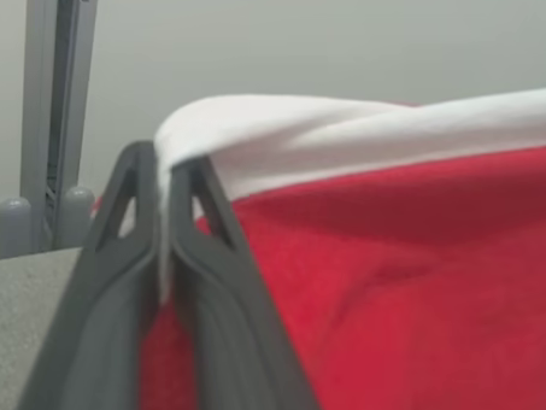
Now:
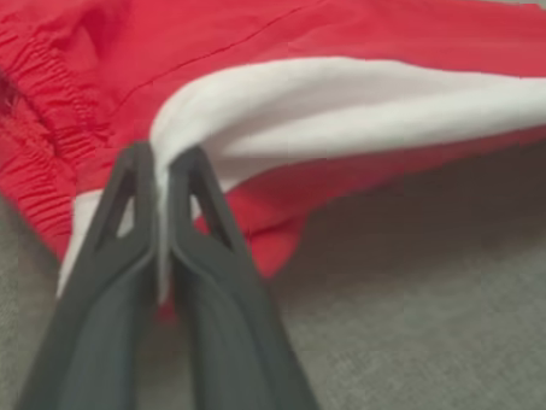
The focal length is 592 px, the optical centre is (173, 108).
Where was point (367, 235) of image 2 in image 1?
out of view
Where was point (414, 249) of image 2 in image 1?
out of view
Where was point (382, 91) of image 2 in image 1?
out of view
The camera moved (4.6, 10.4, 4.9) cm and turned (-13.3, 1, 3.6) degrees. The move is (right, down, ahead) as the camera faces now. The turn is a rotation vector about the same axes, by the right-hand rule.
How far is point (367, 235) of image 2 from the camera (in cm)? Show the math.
In image 1: out of view, so can't triangulate
Estimated depth: about 19.4 cm
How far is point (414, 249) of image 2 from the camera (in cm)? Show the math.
In image 1: out of view, so can't triangulate
Estimated depth: about 19.2 cm
